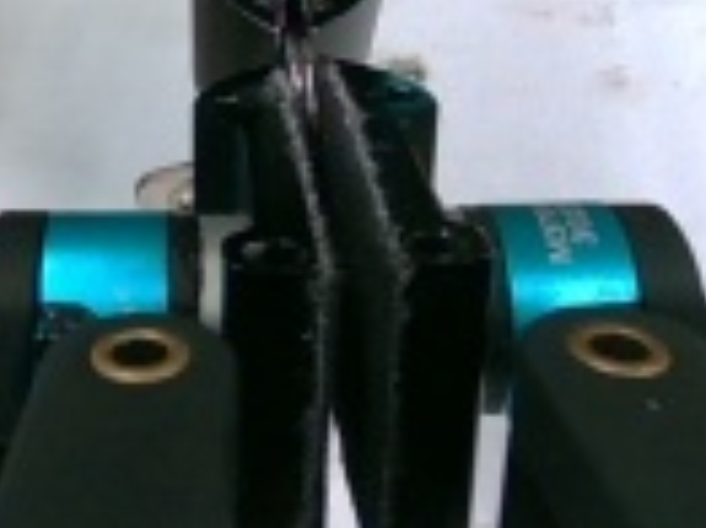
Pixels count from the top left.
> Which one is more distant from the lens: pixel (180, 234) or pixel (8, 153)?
pixel (8, 153)
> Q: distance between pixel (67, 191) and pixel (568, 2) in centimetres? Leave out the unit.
20.1
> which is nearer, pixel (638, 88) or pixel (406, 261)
pixel (406, 261)
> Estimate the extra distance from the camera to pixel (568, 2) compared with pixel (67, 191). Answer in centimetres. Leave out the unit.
6.9
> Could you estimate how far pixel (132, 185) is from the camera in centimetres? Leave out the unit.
37.8
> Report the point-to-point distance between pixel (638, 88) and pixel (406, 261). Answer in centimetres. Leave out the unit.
35.2
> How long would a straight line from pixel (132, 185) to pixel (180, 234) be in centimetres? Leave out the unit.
29.4
